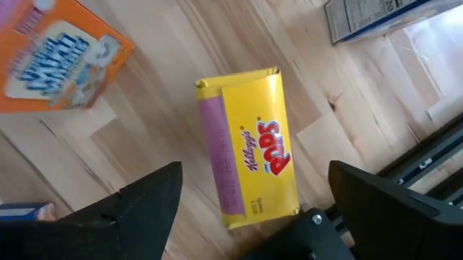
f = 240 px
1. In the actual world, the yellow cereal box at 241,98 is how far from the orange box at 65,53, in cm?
11.3 cm.
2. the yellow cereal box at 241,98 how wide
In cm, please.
3.7 cm.
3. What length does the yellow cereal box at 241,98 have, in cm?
6.8 cm.
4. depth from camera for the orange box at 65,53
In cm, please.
13.6 cm.
